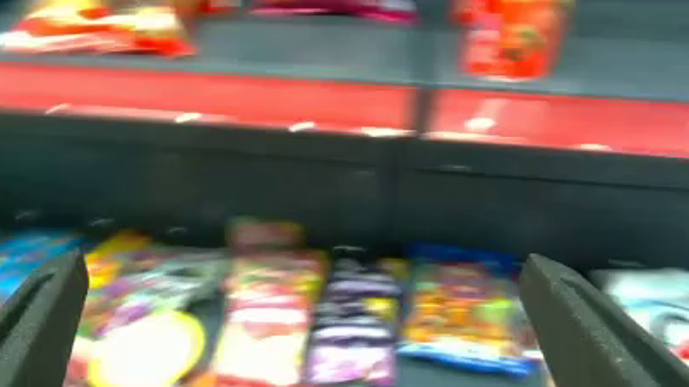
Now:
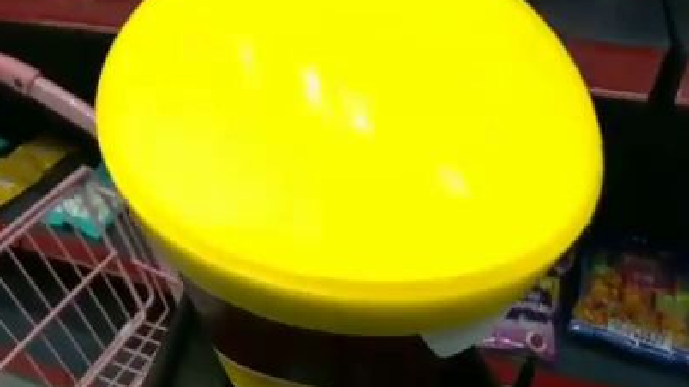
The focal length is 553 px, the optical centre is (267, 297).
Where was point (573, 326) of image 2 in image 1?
[401, 347]
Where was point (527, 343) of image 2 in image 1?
[368, 370]
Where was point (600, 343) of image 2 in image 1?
[432, 359]
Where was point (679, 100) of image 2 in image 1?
[431, 135]
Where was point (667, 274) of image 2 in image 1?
[486, 283]
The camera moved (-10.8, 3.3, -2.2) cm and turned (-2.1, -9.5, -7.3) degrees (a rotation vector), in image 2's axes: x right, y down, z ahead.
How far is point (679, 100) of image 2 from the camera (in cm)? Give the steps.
Same point in image 1: (431, 135)
Lens distortion: small
Corrected for the turn = (431, 135) rotated by (2.1, 9.5, 7.3) degrees = (562, 131)
Shift in x = 562 - 679 = -117 px
Pixels from centre = 562 - 267 = 295 px
Depth = (focal length · move right - pixels from centre · move ahead) / shift = (553 · (-10.8) - 295 · (-2.2)) / (-117) = (-5972.4 - (-649)) / (-117) = -5323.4 / (-117) = 45.5 cm
